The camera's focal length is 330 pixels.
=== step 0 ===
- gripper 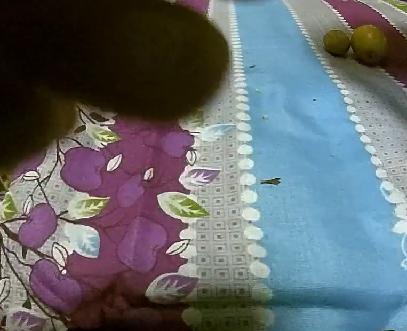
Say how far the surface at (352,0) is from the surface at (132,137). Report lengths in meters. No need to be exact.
Approximately 0.41 m.
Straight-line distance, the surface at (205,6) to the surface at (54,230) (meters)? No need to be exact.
Approximately 0.33 m.
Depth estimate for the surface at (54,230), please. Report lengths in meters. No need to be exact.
Approximately 0.12 m.
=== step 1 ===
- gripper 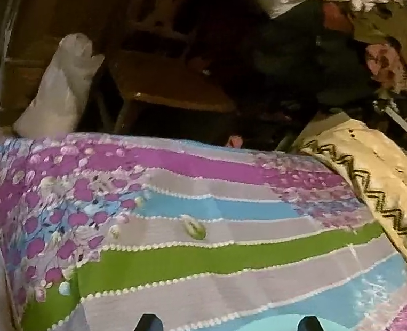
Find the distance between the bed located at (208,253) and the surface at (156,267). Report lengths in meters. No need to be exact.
Approximately 0.08 m.
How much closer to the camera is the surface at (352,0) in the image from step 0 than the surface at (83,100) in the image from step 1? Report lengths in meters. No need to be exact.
0.81 m.
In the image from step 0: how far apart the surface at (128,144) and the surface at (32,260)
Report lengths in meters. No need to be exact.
Approximately 0.07 m.
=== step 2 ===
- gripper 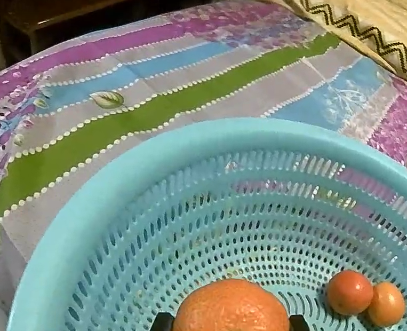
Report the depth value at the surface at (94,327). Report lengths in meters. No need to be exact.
Approximately 0.15 m.
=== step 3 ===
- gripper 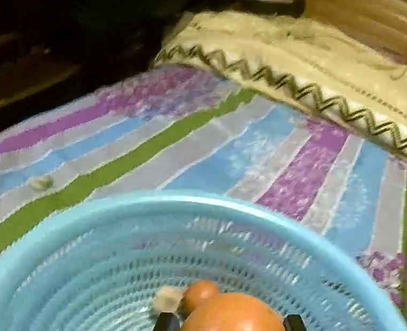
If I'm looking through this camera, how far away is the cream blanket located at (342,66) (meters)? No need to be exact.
Approximately 1.03 m.
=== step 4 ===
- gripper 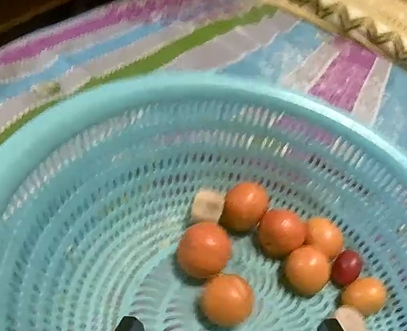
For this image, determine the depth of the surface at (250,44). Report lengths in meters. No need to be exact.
Approximately 0.55 m.
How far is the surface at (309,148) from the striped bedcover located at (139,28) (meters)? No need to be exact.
Approximately 0.41 m.
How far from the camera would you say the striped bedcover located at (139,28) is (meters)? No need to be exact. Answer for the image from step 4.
Approximately 0.55 m.
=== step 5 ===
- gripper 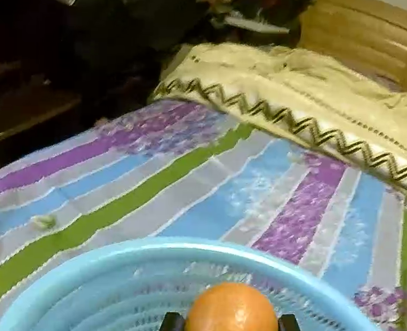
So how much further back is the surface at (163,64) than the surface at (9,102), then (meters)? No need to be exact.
Approximately 0.27 m.
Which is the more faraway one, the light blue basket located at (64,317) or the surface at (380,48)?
The surface at (380,48).
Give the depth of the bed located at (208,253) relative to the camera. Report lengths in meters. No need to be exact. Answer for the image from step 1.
Approximately 0.41 m.
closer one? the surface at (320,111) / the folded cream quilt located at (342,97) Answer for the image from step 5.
The surface at (320,111).
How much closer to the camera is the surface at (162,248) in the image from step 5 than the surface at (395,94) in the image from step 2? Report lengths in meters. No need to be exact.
0.28 m.
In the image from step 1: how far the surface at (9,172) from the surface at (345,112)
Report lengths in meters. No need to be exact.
Approximately 1.27 m.
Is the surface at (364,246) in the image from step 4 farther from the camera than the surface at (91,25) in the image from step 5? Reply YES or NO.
NO.
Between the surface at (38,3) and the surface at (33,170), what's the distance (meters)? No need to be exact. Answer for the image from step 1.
Approximately 0.91 m.
